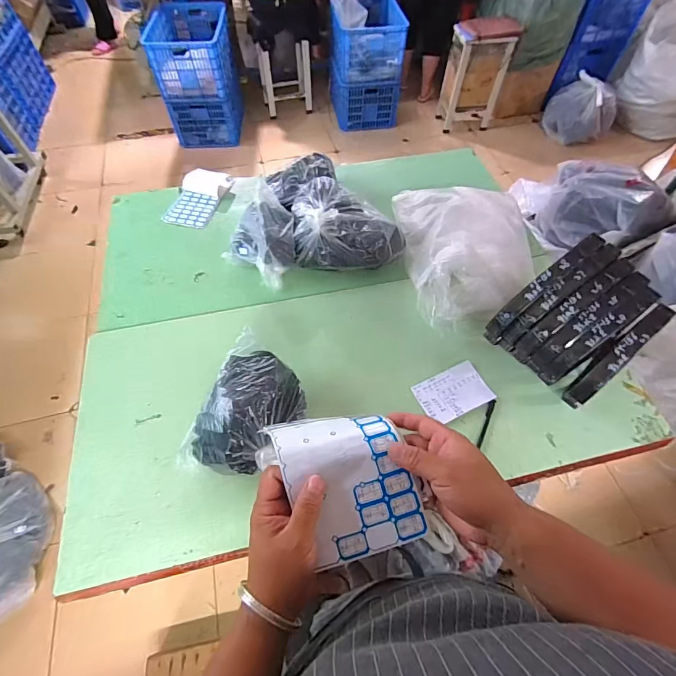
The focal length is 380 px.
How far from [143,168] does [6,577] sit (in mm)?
2189

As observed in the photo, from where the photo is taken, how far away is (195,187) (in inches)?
46.01

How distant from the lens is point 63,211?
83.31 inches

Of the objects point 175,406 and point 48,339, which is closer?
point 175,406

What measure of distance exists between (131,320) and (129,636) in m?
0.981

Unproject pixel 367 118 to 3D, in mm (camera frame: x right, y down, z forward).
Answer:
(193, -1446, 2479)

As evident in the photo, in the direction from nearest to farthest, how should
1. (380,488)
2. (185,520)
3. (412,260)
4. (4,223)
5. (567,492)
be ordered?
(380,488) < (185,520) < (412,260) < (567,492) < (4,223)

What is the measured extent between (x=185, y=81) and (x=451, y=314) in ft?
7.069

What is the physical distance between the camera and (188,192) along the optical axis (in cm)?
116.1

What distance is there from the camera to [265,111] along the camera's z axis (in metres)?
2.514

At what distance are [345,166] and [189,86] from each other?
1464 millimetres

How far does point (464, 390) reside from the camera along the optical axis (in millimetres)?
825

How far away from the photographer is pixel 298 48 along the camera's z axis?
7.692ft

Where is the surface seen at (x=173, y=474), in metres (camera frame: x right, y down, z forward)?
(-0.316, 0.263, 0.723)

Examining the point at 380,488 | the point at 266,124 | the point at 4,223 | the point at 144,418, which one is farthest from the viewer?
the point at 266,124

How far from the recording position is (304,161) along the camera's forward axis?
1052mm

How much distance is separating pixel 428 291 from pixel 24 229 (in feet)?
7.450

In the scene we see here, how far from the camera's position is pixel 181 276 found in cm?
99.3

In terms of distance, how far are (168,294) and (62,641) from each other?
3.666 feet

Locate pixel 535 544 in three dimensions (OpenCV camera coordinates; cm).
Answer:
(16.2, 17.1, 31.0)

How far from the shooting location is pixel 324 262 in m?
0.934

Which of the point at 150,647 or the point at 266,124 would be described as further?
the point at 266,124
